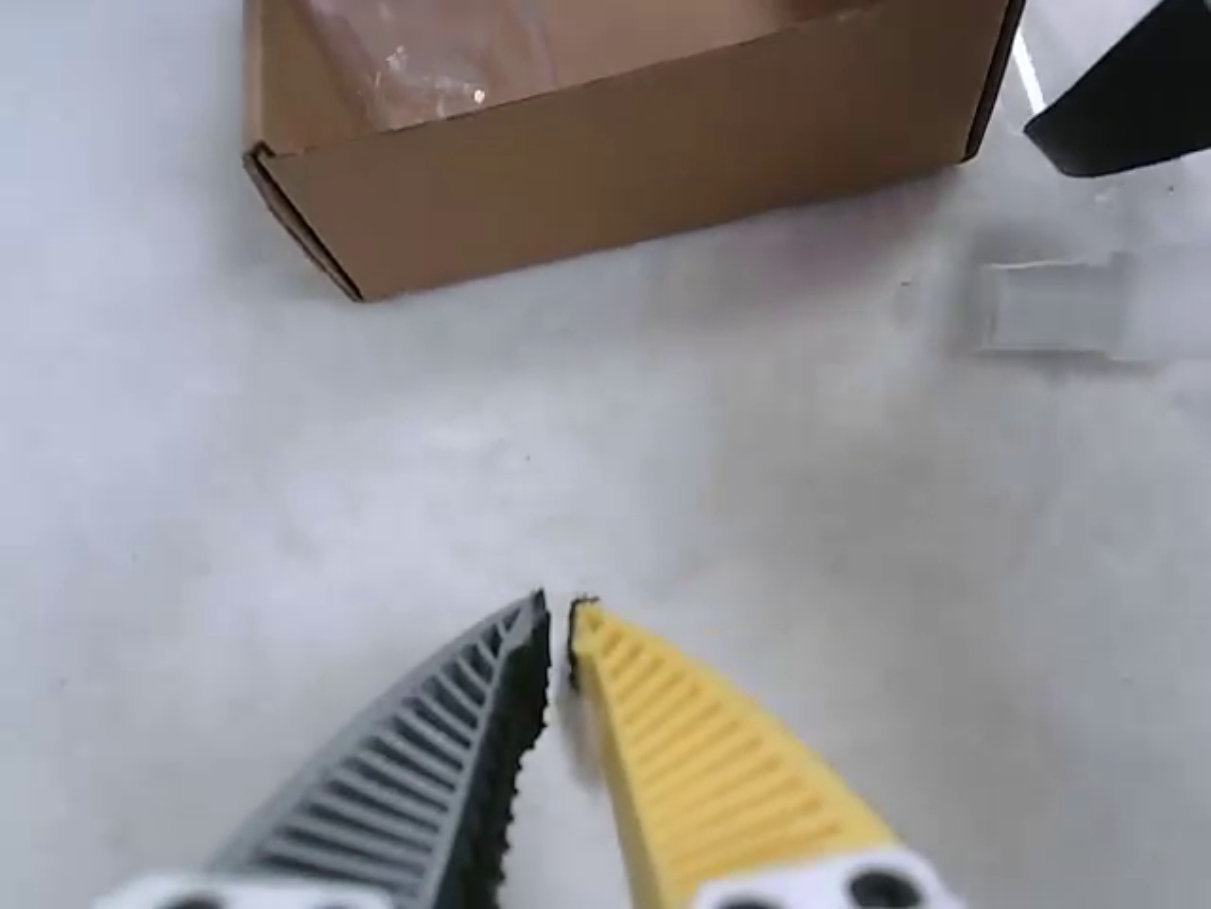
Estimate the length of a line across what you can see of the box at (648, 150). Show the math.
Actual size ~ 16.4 cm
Opposite edges: (245, 150), (977, 150)
Size in pixels = 977 - 245 = 732 px
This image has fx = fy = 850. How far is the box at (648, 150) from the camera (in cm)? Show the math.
Distance = focal length * actual size / size in pixels = 850 * 16.4 / 732 = 19.0 cm
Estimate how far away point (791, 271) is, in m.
0.204
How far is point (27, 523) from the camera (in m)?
0.208
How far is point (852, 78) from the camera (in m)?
0.176
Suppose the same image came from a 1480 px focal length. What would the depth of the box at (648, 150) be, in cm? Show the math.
Distance = focal length * actual size / size in pixels = 1480 * 16.4 / 732 = 33.2 cm
